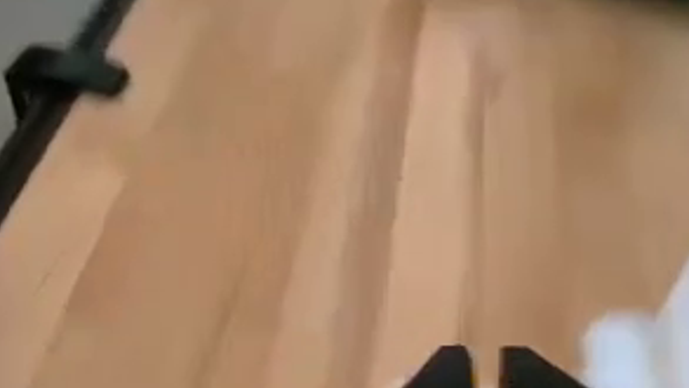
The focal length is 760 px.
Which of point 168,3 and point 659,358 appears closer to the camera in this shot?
point 659,358

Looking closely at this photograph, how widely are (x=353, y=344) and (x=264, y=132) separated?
140mm

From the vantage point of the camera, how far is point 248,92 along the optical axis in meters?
0.450

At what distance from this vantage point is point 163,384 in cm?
32.1

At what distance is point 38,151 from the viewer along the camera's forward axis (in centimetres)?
39.7

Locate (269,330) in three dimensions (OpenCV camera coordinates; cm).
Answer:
(-3.3, 6.2, 34.6)

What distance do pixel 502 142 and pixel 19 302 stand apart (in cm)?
27.3

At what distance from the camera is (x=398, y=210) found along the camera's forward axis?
1.331 ft

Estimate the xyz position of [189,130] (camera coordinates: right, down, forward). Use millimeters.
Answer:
(-83, -34, 423)

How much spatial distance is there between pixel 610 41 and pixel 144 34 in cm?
31.8

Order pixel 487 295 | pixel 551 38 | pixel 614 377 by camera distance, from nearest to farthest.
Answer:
1. pixel 614 377
2. pixel 487 295
3. pixel 551 38

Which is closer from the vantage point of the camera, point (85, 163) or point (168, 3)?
point (85, 163)

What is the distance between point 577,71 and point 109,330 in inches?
13.61

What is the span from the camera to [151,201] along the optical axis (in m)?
0.386

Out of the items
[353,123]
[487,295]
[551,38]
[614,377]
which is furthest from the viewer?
[551,38]

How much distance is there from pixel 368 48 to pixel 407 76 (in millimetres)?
34

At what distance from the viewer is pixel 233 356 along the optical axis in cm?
33.4

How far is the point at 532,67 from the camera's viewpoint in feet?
1.664

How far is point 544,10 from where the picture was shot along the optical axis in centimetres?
55.5

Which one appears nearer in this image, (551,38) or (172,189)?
(172,189)

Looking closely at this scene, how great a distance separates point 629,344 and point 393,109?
0.199 meters

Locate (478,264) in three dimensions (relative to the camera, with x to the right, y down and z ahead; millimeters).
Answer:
(70, 37, 388)

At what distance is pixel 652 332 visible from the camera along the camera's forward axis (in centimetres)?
34.4
